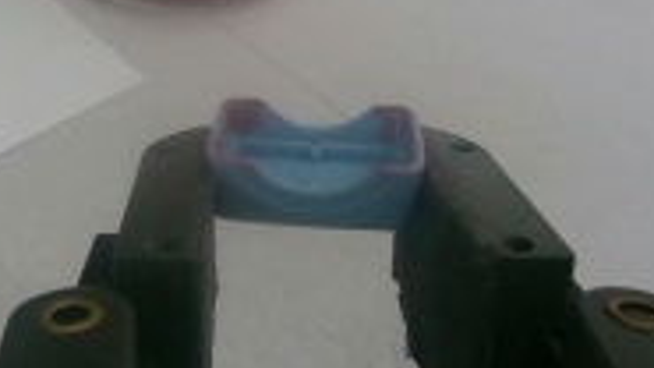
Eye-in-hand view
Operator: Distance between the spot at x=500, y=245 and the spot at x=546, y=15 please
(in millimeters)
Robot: Close to 195 millimeters.
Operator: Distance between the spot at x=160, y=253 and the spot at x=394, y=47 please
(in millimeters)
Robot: Close to 168 millimeters.
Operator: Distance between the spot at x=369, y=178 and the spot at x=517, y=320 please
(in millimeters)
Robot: Close to 21 millimeters.
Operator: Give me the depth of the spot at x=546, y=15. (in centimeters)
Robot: Its depth is about 25.0 centimeters.
